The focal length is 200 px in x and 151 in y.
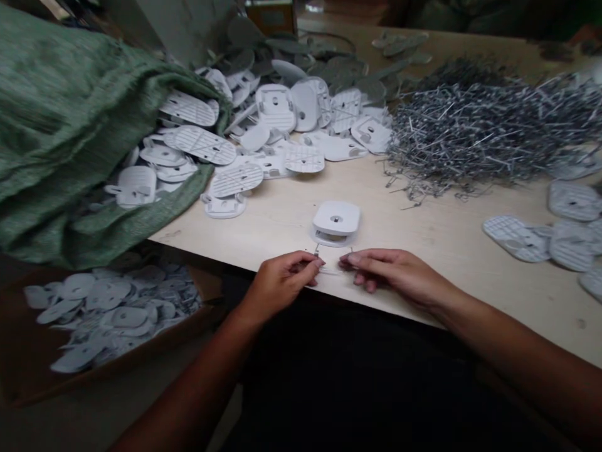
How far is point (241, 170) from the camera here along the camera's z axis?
43.7cm

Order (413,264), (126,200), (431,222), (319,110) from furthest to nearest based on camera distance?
(319,110) → (126,200) → (431,222) → (413,264)

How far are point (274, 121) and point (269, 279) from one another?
480mm

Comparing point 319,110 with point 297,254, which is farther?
point 319,110

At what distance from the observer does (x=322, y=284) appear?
35.0 centimetres

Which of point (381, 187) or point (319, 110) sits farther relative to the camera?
point (319, 110)

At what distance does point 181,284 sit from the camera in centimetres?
81.6

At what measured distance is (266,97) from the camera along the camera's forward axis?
0.462 m

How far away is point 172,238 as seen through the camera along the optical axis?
409 millimetres

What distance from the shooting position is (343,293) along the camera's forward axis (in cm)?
33.7

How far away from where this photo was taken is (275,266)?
279mm

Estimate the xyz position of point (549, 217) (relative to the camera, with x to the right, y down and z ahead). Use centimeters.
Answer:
(49.1, -2.2, 37.6)

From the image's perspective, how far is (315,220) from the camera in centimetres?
34.6

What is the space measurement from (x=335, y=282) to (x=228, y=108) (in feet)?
2.010

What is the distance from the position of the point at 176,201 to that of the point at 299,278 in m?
0.334

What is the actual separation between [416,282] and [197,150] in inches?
20.58

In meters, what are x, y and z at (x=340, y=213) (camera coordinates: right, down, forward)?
(0.073, -0.029, 0.361)

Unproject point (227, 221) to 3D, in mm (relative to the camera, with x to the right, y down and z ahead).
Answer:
(-151, -11, 417)

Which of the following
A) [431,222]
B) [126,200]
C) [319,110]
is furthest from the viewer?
[319,110]

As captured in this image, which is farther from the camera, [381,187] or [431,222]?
[381,187]

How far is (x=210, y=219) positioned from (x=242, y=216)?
0.065 metres

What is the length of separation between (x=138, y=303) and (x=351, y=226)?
92.7cm

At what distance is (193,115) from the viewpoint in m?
0.454
